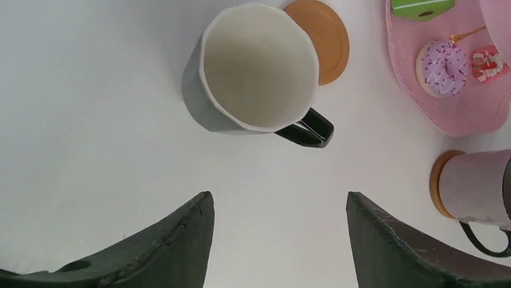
Which side of the sprinkled doughnut would you tap to send it away from the middle of the picture, left or right? -> left
Suppose the sprinkled doughnut gets bumped leftward in the photo. Does that move it toward the centre? -> yes
